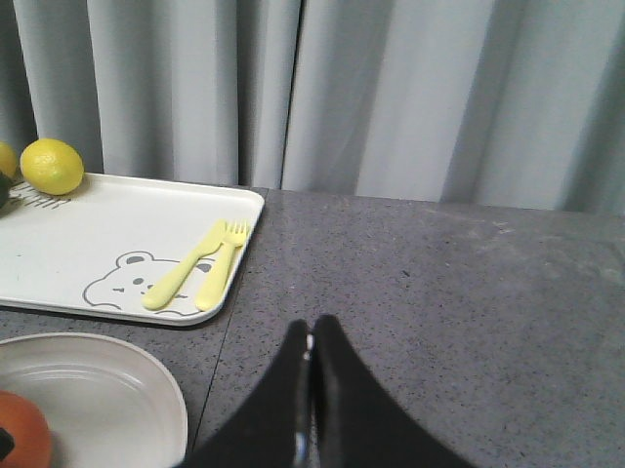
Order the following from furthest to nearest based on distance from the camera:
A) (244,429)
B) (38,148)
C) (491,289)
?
(38,148), (491,289), (244,429)

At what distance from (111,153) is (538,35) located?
0.58 metres

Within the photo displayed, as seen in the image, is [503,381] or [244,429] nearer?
[244,429]

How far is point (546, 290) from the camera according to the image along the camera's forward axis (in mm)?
499

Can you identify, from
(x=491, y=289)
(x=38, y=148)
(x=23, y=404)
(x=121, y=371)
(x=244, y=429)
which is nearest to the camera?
(x=244, y=429)

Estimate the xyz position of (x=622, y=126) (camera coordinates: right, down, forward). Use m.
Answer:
(0.423, -0.130, 0.656)

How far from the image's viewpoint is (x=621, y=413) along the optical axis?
36.0 centimetres

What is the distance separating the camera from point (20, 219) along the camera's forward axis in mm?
537

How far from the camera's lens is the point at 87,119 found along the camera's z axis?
68.7 cm

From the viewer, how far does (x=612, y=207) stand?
70.1cm

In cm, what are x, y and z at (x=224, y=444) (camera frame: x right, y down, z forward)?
(-1.2, 3.0, 6.6)

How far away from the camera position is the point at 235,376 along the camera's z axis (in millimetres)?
363

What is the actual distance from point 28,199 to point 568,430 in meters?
0.60

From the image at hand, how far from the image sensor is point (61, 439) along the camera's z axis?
12.07 inches

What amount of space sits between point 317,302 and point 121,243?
0.726 ft

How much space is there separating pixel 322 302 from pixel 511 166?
1.294 feet

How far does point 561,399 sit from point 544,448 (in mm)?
55

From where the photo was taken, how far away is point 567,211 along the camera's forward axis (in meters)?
0.70

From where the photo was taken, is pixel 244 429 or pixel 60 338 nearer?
pixel 244 429

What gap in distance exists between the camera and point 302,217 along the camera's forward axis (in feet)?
1.97

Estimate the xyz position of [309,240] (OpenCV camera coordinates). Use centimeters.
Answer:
(-0.1, 2.0, 55.3)

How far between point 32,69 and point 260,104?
29.4 cm

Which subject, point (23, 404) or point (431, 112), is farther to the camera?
point (431, 112)
